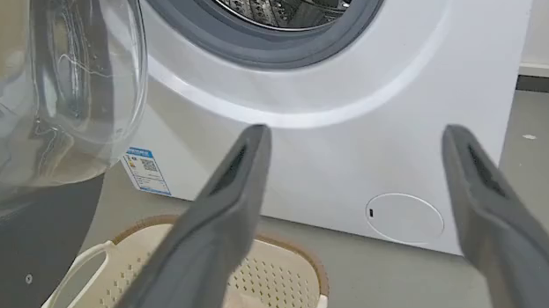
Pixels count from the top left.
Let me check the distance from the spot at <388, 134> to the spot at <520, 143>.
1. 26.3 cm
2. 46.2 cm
2.
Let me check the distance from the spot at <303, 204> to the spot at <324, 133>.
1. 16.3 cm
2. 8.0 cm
1.
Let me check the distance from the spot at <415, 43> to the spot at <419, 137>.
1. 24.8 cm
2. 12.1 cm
2.
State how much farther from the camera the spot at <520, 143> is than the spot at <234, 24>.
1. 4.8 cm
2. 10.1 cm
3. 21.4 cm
3.
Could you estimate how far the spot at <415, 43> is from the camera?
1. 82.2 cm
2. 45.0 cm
2.
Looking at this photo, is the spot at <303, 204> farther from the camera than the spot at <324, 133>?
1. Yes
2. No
1.
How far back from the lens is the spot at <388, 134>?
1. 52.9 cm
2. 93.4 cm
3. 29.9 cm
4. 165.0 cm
1.
